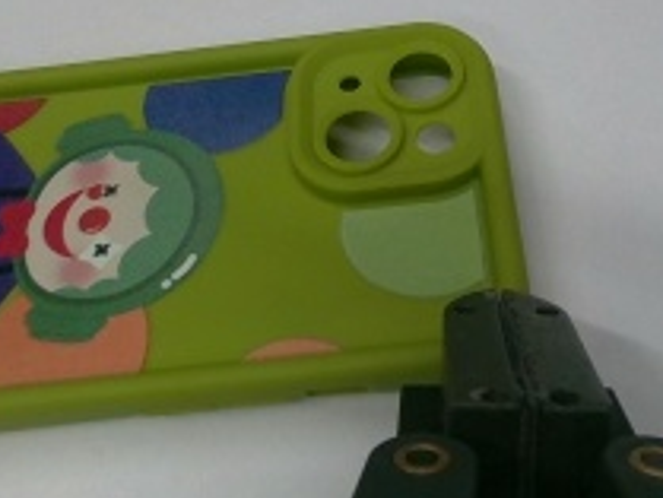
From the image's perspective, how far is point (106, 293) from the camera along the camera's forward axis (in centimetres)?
12.9

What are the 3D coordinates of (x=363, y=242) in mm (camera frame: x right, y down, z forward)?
(6, -1, 124)

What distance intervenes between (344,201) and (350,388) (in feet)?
0.11

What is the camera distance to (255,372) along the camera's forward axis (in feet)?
0.38

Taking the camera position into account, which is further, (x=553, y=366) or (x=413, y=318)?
(x=413, y=318)

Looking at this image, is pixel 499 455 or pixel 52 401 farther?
pixel 52 401

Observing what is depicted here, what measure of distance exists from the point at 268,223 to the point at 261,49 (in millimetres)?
41

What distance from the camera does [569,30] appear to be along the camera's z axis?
151 millimetres

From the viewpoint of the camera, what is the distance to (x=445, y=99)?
0.436ft

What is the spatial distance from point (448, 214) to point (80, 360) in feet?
0.22

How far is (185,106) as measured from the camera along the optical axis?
0.15 metres

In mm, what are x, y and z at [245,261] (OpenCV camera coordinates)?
(-15, 2, 127)

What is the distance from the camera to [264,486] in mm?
118

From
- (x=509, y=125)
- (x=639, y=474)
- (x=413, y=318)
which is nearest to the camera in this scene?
(x=639, y=474)

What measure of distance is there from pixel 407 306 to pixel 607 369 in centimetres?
3.7

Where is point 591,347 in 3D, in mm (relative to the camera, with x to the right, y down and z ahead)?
(46, 17, 117)

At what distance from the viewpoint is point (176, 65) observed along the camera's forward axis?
5.94 inches

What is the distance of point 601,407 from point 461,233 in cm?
5.7

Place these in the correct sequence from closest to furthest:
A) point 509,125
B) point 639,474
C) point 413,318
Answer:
point 639,474 < point 413,318 < point 509,125

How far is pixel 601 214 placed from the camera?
129 millimetres

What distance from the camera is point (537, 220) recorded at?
13.1 cm

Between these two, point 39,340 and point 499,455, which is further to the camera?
point 39,340
